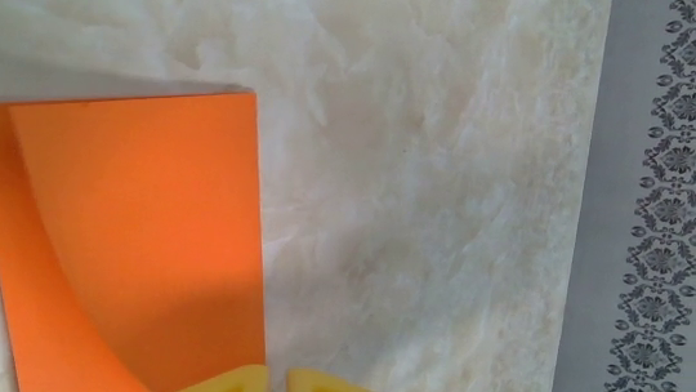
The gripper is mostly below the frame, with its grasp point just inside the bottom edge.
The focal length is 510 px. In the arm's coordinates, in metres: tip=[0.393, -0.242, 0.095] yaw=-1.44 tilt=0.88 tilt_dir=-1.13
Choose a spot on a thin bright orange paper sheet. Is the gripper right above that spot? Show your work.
Thin bright orange paper sheet: pixel (124, 201)
Where the gripper would land: (70, 284)
Gap right in the image ≈ 0.019 m
Gap up in the image ≈ 0.022 m
Image right, in the arm's axes = (cos(yaw), sin(yaw)) = (cos(-1.44), sin(-1.44)) = (0.130, -0.991)
Image up, in the arm's axes = (-sin(yaw), cos(yaw)) = (0.991, 0.130)
Move = gap right · image right + gap up · image up = 0.019 · (0.130, -0.991) + 0.022 · (0.991, 0.130) = (0.024, -0.016) m
New position = tip + move = (0.393, -0.242) + (0.024, -0.016) = (0.417, -0.258) m
Length of the move = √(0.024² + (-0.016)²) = 0.029 m
Lined up (within 0.02 m)? 0.029 ≥ 0.02, so no
